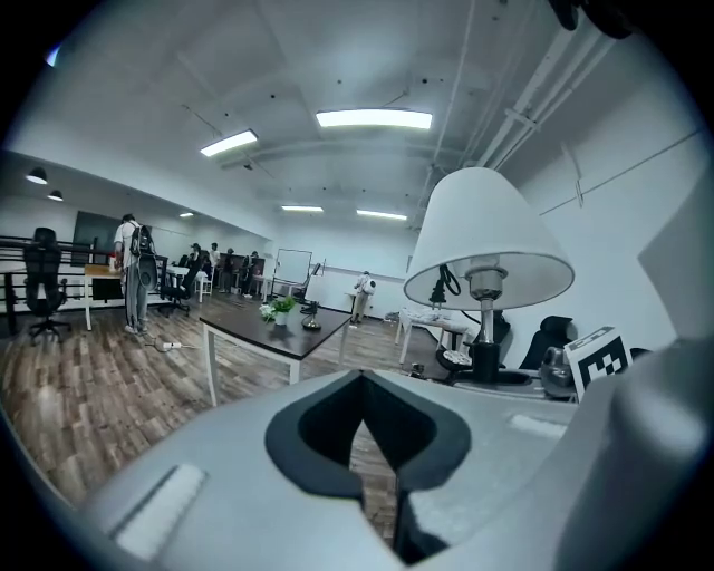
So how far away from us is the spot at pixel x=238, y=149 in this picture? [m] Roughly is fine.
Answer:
2.3 metres
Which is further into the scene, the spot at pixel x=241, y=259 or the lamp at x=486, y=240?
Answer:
the spot at pixel x=241, y=259
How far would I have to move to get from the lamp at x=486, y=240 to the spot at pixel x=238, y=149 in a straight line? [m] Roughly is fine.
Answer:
4.2 metres
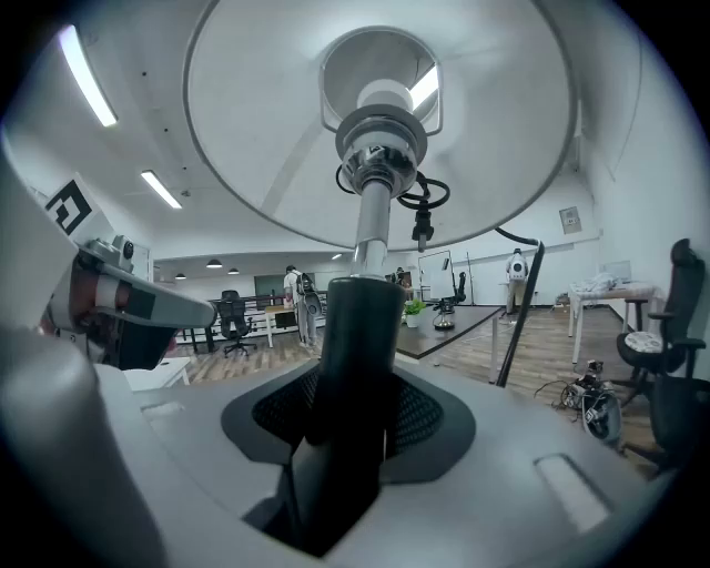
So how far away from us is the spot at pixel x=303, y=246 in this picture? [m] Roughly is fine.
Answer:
4.1 metres
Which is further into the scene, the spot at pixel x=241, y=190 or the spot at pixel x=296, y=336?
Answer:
the spot at pixel x=296, y=336
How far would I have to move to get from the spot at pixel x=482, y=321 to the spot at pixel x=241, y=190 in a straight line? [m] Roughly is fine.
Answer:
1.3 metres
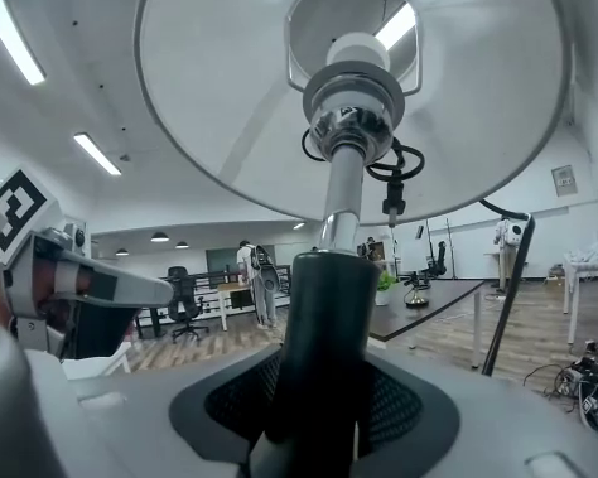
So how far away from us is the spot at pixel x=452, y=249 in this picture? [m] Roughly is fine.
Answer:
3.6 metres
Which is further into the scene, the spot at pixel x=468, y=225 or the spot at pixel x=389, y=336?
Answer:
the spot at pixel x=468, y=225
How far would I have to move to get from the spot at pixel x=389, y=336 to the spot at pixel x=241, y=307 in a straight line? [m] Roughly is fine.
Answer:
3.8 metres
